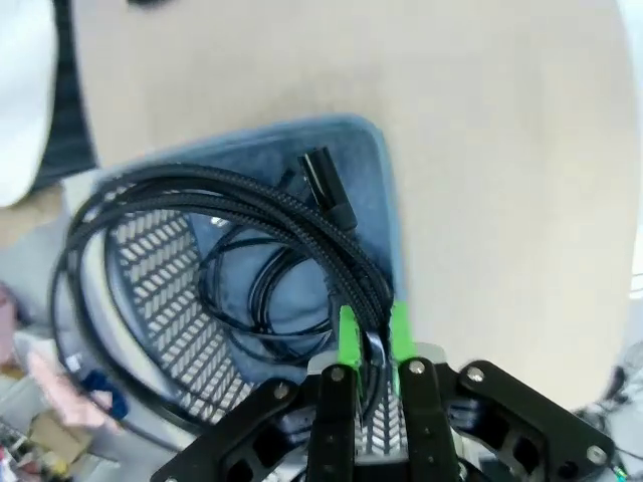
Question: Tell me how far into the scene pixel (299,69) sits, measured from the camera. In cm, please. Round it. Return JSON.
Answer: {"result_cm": 30}

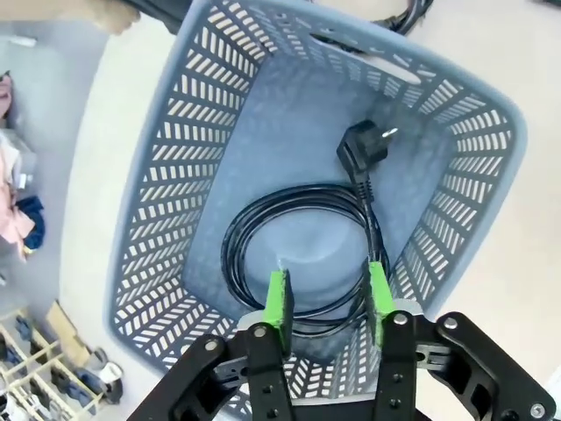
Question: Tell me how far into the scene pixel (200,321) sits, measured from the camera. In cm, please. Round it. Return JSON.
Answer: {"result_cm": 32}

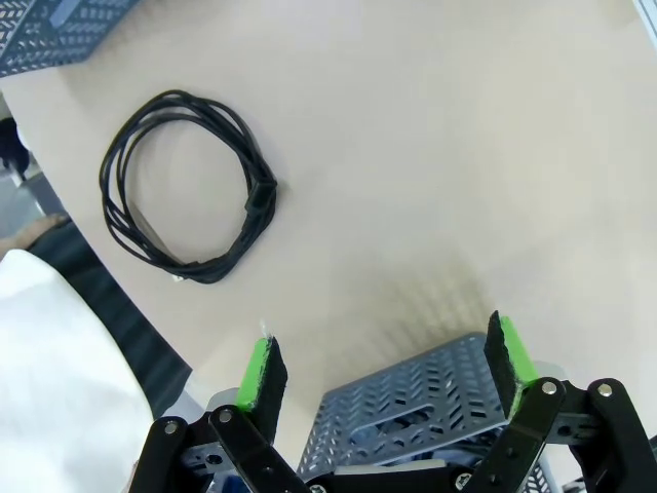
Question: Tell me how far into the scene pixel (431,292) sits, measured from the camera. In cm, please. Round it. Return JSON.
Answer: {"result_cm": 33}

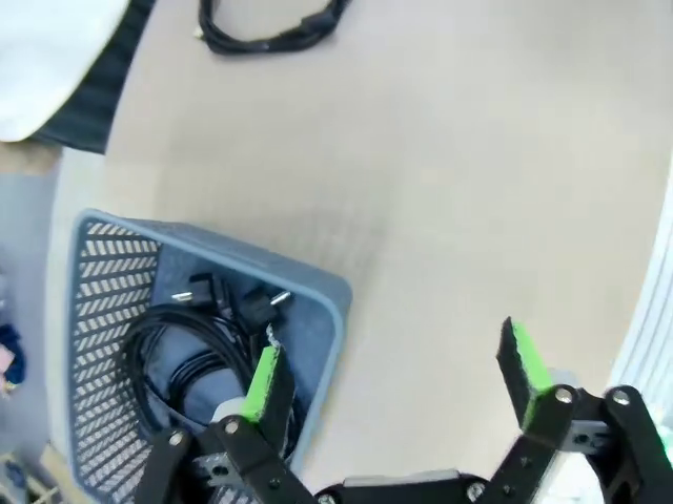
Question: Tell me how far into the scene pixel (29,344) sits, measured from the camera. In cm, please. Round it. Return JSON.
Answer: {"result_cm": 162}

